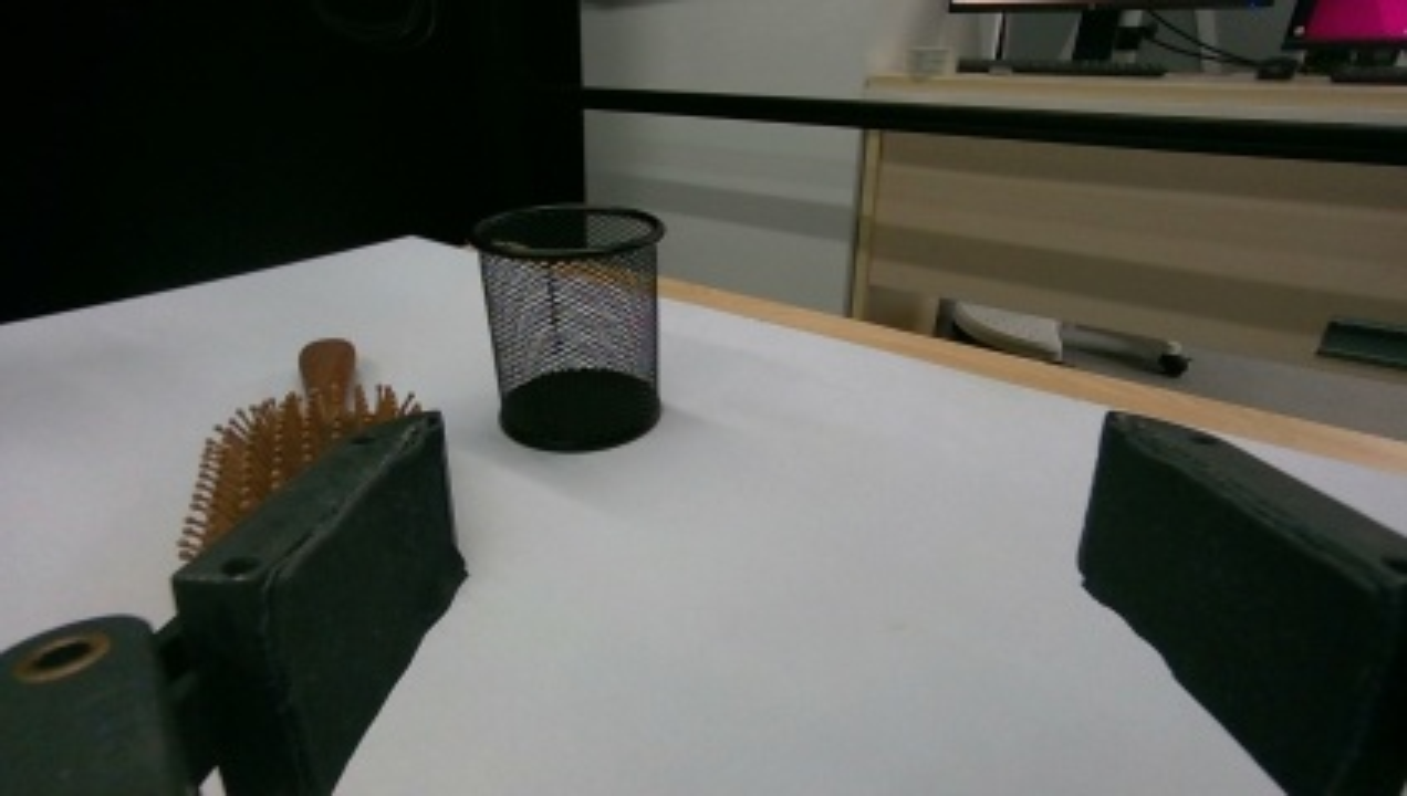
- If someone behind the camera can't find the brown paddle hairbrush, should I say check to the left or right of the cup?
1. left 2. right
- 1
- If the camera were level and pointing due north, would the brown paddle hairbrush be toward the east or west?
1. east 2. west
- 2
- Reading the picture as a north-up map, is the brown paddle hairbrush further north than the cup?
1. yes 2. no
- 2
